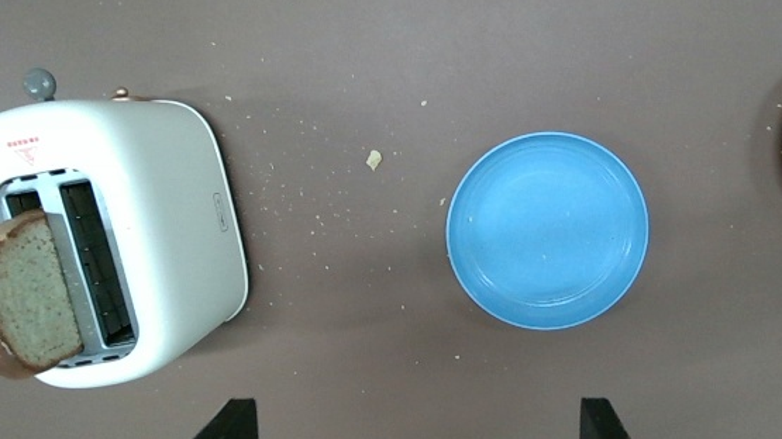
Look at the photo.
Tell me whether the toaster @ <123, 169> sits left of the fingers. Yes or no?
Yes.
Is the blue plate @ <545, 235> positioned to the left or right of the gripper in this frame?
Right.
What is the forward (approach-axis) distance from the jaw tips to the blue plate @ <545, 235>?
390mm.
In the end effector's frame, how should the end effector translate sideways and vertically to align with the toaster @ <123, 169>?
Left: 233mm and up: 66mm.
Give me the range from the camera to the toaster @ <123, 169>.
397mm.
